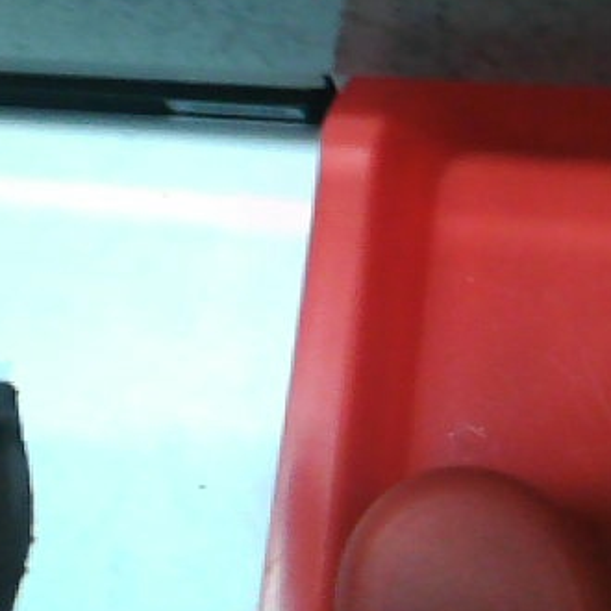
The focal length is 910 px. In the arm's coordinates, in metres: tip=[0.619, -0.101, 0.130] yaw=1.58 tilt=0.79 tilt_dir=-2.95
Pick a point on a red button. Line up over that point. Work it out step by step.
Red button: at (474, 569)
Where the gripper would land: (373, 467)
Error right in the image: about 0.014 m
Error up in the image: about -0.014 m
Image right, in the arm's axes = (cos(yaw), sin(yaw)) = (cos(1.58), sin(1.58)) = (-0.009, 1.000)
Image up, in the arm's axes = (-sin(yaw), cos(yaw)) = (-1.000, -0.009)
Move = error right * image right + error up * image up = 0.014 * (-0.009, 1.000) + (-0.014) * (-1.000, -0.009) = (0.014, 0.014) m
New position = tip + move = (0.619, -0.101) + (0.014, 0.014) = (0.633, -0.087) m
Distance to move = sqrt(0.014^2 + 0.014^2) = 0.01980 m
Lined up before the move (within 0.02 m)? 0.01980 < 0.02, so yes
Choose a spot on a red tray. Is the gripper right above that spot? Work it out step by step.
Red tray: at (604, 232)
Where the gripper would land: (373, 467)
Error right in the image: about 0.048 m
Error up in the image: about 0.062 m
Image right, in the arm's axes = (cos(yaw), sin(yaw)) = (cos(1.58), sin(1.58)) = (-0.009, 1.000)
Image up, in the arm's axes = (-sin(yaw), cos(yaw)) = (-1.000, -0.009)
Move = error right * image right + error up * image up = 0.048 * (-0.009, 1.000) + 0.062 * (-1.000, -0.009) = (-0.062, 0.047) m
New position = tip + move = (0.619, -0.101) + (-0.062, 0.047) = (0.557, -0.054) m
Distance to move = sqrt((-0.062)^2 + 0.047^2) = 0.078 m
Lined up (within 0.02 m)? 0.078 >= 0.02, so no
